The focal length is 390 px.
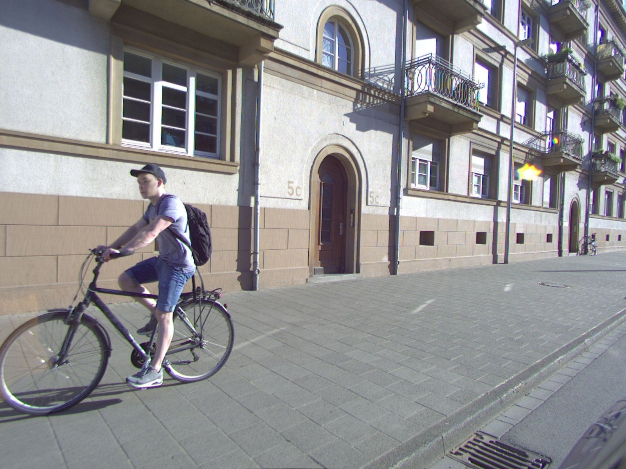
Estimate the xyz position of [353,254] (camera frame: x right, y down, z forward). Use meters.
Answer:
(1.00, 0.48, 9.78)

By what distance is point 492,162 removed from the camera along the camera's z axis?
1500cm

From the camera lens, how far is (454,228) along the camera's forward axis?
12.9 m

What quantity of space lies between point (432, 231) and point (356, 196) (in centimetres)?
376

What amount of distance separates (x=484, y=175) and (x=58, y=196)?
14143 mm

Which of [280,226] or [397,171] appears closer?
[280,226]

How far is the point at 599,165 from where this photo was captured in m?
25.1

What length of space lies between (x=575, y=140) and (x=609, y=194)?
1167 cm

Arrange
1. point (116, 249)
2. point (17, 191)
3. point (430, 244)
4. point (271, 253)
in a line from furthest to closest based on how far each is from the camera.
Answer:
point (430, 244) → point (271, 253) → point (17, 191) → point (116, 249)

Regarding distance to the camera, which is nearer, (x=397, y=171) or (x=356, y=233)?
(x=356, y=233)

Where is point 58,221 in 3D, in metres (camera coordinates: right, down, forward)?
(-3.66, -0.18, 5.40)

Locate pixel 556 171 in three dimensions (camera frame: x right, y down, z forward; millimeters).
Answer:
(11984, -2985, 19702)

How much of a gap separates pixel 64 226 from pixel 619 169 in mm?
33643

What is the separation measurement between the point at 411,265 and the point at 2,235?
31.2 ft

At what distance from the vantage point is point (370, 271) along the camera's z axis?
10091mm

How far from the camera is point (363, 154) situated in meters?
9.77

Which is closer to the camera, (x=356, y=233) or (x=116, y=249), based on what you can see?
(x=116, y=249)

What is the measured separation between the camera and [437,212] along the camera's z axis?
12.2 m

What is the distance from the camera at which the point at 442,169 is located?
1260 centimetres

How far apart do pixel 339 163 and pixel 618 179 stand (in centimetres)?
2359

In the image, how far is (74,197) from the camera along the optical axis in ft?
18.0

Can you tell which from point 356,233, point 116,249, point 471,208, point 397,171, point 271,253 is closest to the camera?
point 116,249

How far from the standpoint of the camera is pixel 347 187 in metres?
9.83
